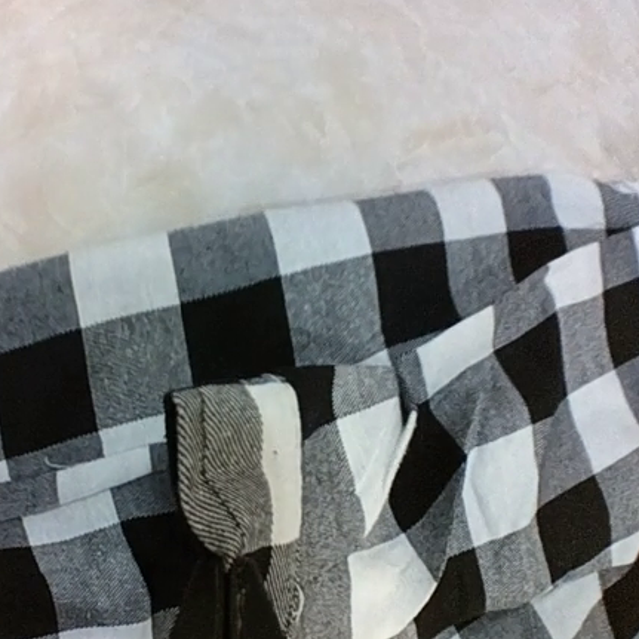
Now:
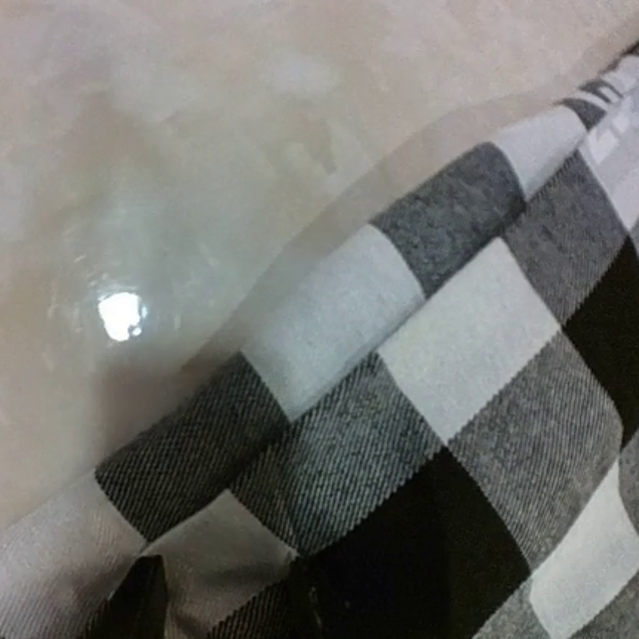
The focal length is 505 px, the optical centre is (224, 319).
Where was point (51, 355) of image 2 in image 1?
[181, 196]
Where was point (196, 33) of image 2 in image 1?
[263, 65]
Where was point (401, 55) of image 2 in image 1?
[370, 84]
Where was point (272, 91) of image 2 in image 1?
[298, 96]
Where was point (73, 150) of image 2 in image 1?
[200, 111]
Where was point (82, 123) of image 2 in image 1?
[205, 100]
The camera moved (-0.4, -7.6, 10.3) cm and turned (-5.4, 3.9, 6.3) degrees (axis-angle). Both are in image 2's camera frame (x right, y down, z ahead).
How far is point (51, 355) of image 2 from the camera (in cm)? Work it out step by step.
Match in image 1: (181, 196)
Lens distortion: too large to triangulate
Estimated depth: about 9.9 cm
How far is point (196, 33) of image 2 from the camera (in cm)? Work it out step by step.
Match in image 1: (263, 65)
Lens distortion: too large to triangulate
Estimated depth: about 11.1 cm
